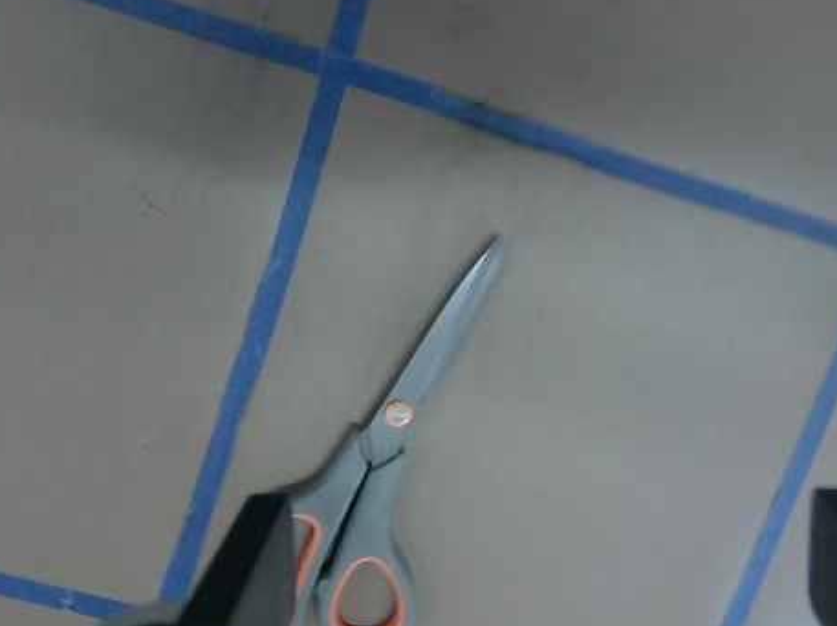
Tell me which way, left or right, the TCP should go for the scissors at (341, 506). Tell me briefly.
The answer is left.
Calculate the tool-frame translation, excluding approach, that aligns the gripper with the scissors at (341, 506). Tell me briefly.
Go 0.069 m to the left and 0.083 m down.
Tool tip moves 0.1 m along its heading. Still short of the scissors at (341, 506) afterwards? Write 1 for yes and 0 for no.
1
